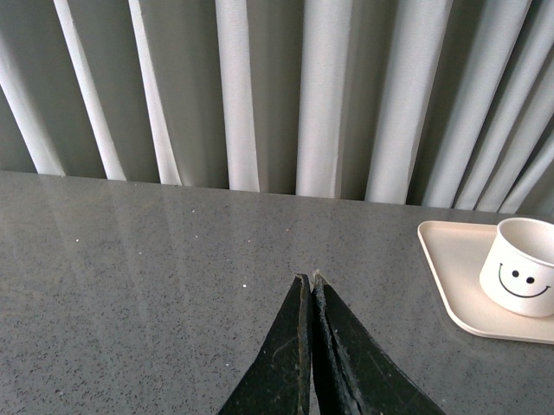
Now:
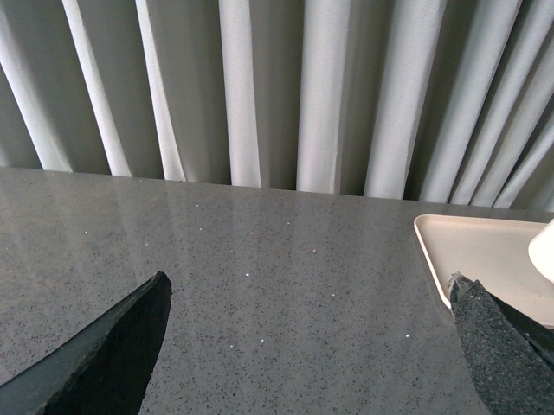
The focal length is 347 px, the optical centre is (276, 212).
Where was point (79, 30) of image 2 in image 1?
[69, 30]
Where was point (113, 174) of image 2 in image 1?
[108, 177]
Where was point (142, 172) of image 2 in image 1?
[137, 176]
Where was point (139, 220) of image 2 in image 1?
[133, 227]
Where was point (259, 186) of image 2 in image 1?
[257, 190]
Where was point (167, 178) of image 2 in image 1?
[163, 182]
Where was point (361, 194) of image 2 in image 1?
[362, 198]
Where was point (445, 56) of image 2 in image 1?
[450, 57]
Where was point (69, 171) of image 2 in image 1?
[62, 175]
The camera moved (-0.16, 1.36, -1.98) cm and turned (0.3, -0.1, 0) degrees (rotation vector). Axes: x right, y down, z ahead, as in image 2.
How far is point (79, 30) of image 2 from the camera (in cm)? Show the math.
Match in image 1: (69, 30)
Lens distortion: small
With the camera's turn undone = (69, 30) rotated by (-0.3, 0.1, 0) degrees = (70, 32)
Parallax in x = 70 - 79 = -9 px, too small to triangulate
Depth by eye ≈ 53.7 cm
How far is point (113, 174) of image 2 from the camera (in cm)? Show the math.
Match in image 1: (108, 177)
Lens distortion: small
With the camera's turn undone = (108, 177) rotated by (-0.3, 0.1, 0) degrees = (109, 179)
Parallax in y = 179 - 174 = 5 px, too small to triangulate
Depth by eye ≈ 71.9 cm
